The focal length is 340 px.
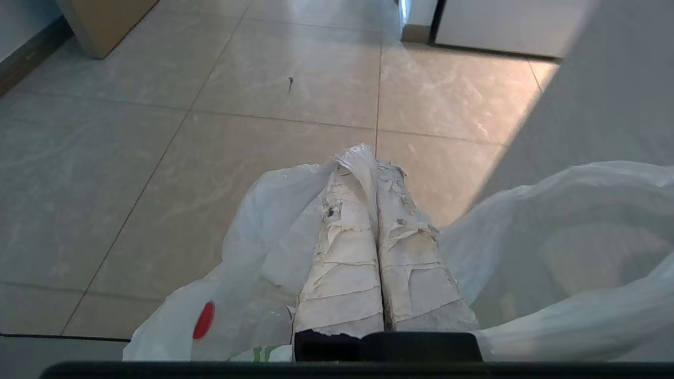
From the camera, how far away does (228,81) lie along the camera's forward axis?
120.1 centimetres

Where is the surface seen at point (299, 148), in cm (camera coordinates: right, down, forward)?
(-11.4, -12.8, 102.0)

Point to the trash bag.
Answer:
[263,220]

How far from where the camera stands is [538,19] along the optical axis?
4.211ft

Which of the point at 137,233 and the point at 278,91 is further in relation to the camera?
the point at 278,91

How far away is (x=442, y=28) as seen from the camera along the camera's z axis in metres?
1.35

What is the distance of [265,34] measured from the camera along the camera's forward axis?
1.41 m

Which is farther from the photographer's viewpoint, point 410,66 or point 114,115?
point 410,66

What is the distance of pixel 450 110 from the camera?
1169mm

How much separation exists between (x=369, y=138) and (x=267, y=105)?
1.179 feet

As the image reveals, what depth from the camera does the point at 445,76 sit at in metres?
1.29

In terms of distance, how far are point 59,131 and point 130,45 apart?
491 mm

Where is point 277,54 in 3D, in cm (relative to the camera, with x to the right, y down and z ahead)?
(-23.6, -52.9, 132.2)

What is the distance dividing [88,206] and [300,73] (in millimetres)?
787

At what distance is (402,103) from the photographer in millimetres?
1179

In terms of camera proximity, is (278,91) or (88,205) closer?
(88,205)

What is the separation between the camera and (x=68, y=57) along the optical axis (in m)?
1.23

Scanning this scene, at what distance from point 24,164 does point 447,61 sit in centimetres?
143.0
